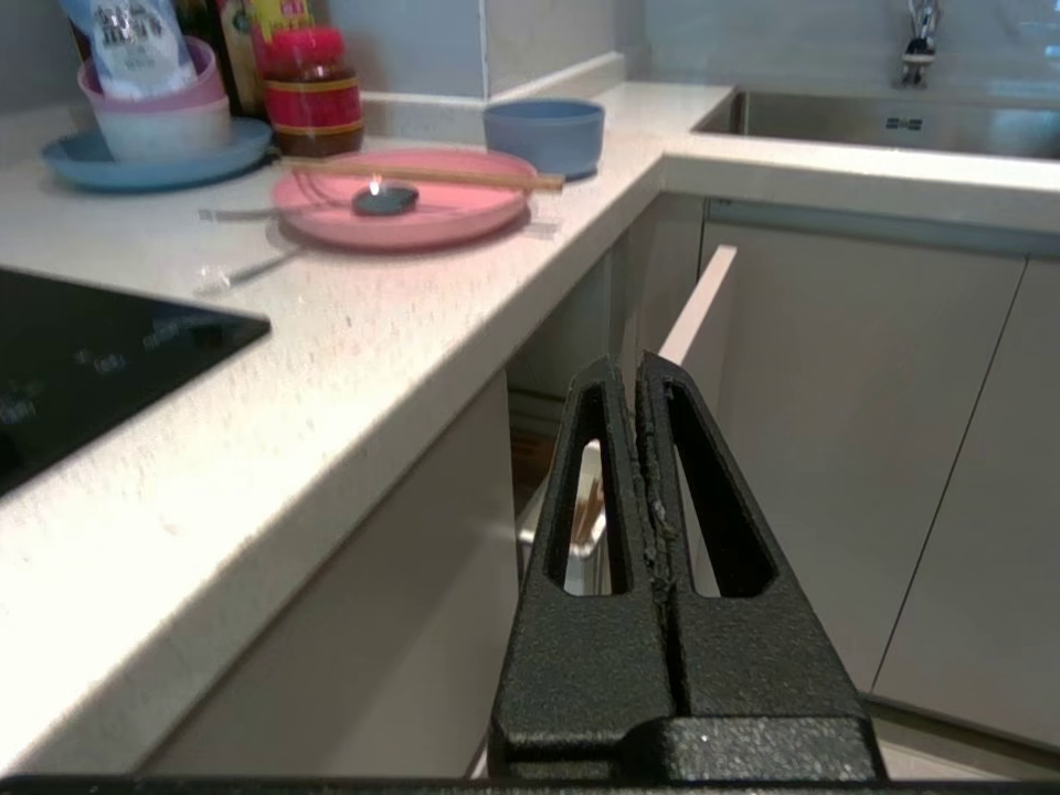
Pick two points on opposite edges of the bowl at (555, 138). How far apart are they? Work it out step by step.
Actual span ≈ 10.7 cm
Endpoints: (484, 132), (602, 142)
Span in pixels = √((602 - 484)² + (142 - 132)²) = 118 px
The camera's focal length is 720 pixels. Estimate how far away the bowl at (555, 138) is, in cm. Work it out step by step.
Depth = focal length × actual span / span in pixels = 720 × 10.7 / 118 = 65.3 cm
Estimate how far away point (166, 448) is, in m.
0.305
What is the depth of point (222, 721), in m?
0.293
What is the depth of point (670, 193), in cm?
77.0
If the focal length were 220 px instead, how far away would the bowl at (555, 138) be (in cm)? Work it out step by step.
Depth = focal length × actual span / span in pixels = 220 × 10.7 / 118 = 19.9 cm
